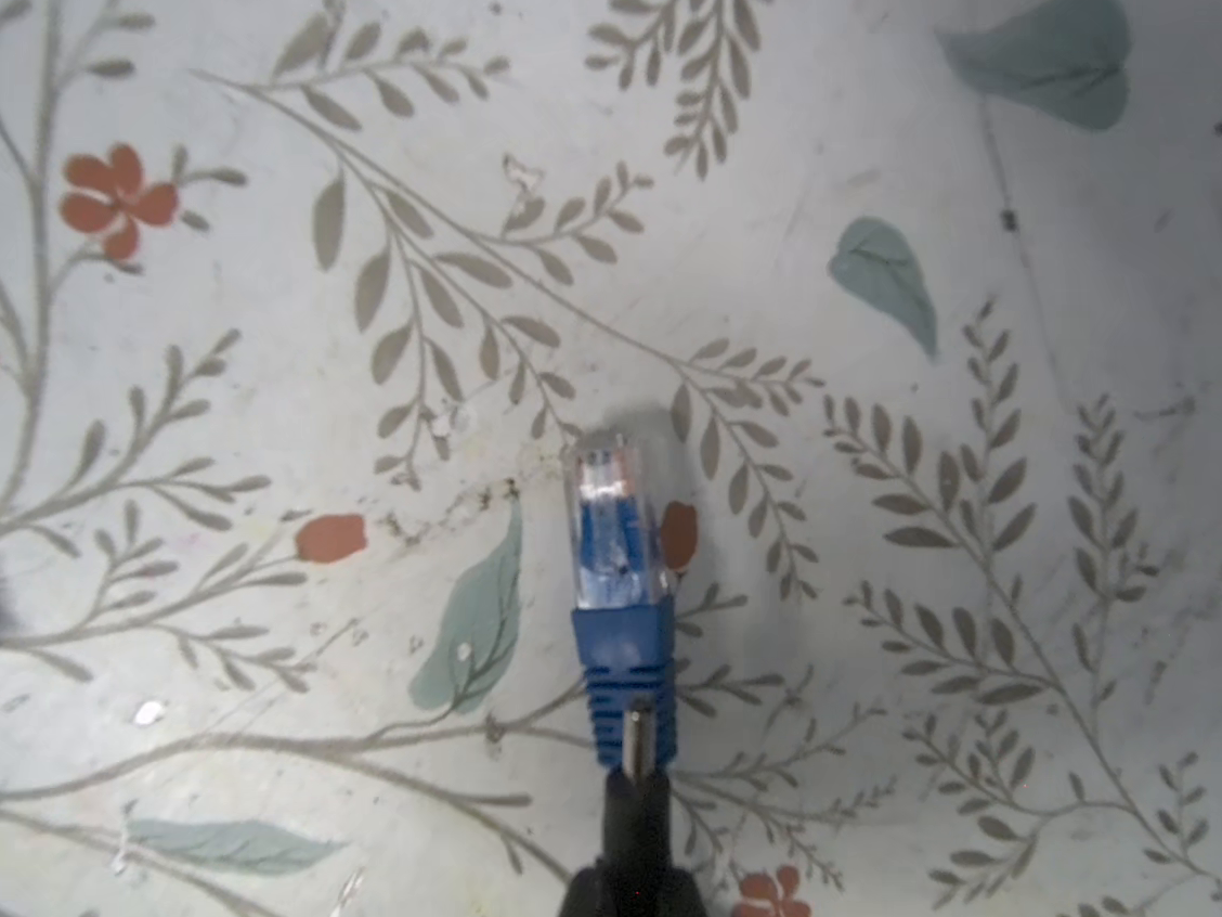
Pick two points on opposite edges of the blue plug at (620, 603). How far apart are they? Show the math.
Real size ≈ 1.3 cm
Edges: (576, 605), (672, 602)
Size in pixels = √((672 − 576)² + (605 − 602)²) = 96 px
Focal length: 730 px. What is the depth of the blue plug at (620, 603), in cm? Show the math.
Depth = focal length × real size / size in pixels = 730 × 1.3 / 96 = 9.9 cm
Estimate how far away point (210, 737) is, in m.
0.106
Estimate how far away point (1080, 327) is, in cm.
11.8
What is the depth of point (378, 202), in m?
0.098
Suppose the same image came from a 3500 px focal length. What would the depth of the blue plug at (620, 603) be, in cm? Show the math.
Depth = focal length × real size / size in pixels = 3500 × 1.3 / 96 = 47.4 cm
